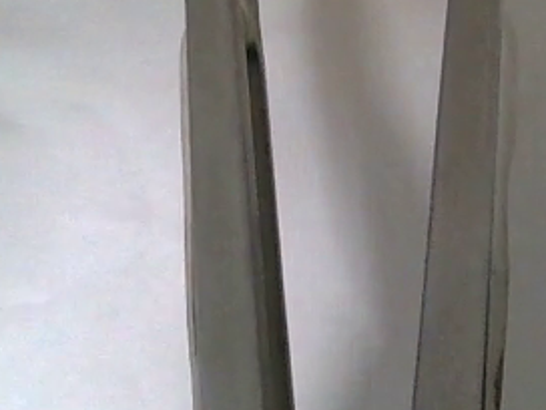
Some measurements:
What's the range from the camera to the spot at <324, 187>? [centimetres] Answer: Around 15.7cm.
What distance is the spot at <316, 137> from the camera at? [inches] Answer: Looks like 6.3in.
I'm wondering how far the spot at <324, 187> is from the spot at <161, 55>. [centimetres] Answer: They're about 5.4cm apart.
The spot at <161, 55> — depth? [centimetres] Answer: Estimated at 18.3cm.
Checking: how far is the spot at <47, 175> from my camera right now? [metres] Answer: 0.183m or so.
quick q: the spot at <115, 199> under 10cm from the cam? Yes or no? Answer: no
